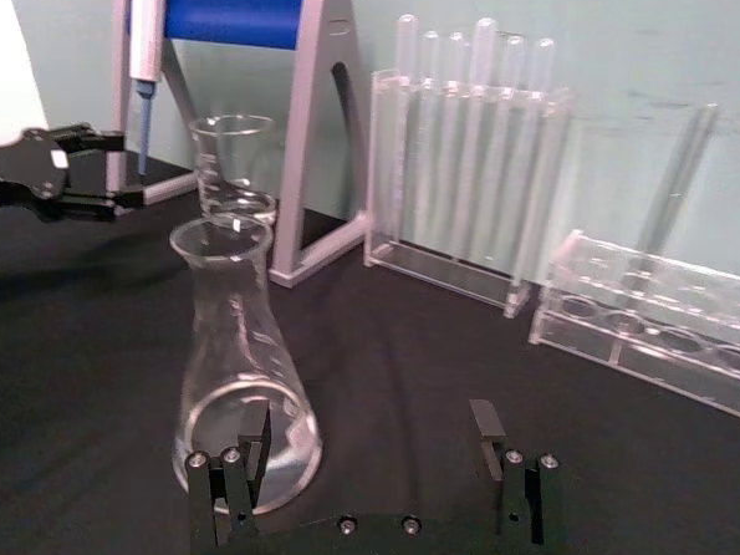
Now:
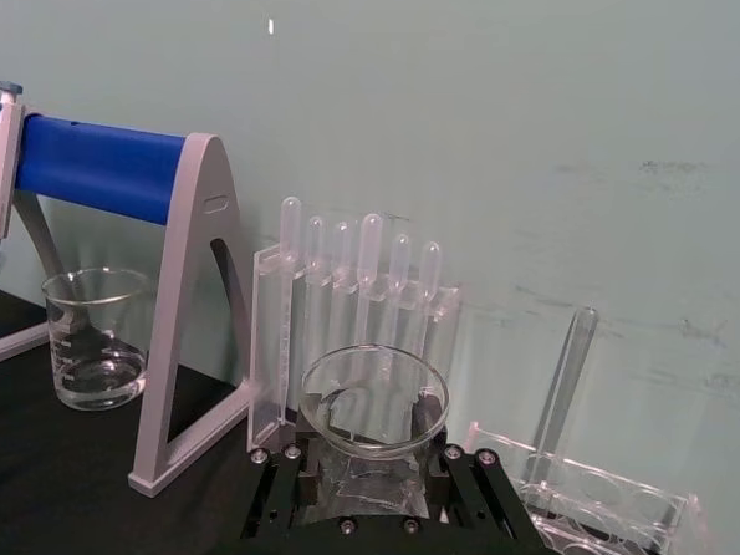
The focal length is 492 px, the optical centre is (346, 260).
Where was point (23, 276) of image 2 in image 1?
[165, 143]
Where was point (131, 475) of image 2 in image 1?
[271, 271]
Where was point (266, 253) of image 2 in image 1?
[383, 74]
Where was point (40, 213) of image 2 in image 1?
[179, 71]
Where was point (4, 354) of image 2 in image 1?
[160, 194]
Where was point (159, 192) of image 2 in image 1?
[289, 17]
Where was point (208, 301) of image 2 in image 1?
[327, 143]
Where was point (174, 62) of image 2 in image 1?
out of view
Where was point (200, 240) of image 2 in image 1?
[325, 62]
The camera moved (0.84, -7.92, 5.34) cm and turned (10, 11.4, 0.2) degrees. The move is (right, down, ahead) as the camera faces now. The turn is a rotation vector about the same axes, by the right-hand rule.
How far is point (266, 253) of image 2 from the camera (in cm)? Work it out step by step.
Match in image 1: (383, 74)
Lens distortion: small
With the camera's turn undone = (383, 74) rotated by (-10, -11.4, -0.2) degrees = (285, 167)
Shift in y = 167 - 253 = -86 px
Pixels from centre = 167 - 260 = -93 px
Depth = (focal length * move down - pixels from centre * move ahead) / shift = (492 * (-7.92) - (-93) * 5.34) / (-86) = (-3896.64 - (-496.62)) / (-86) = -3400.02 / (-86) = 39.5 cm
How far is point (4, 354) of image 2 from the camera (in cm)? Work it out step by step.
Match in image 1: (160, 194)
Lens distortion: small
With the camera's turn undone = (160, 194) rotated by (-10, -11.4, -0.2) degrees = (39, 279)
Shift in y = 279 - 354 = -75 px
Pixels from centre = 279 - 260 = 19 px
Depth = (focal length * move down - pixels from centre * move ahead) / shift = (492 * (-7.92) - 19 * 5.34) / (-75) = (-3896.64 - 101.46) / (-75) = -3998.1 / (-75) = 53.3 cm
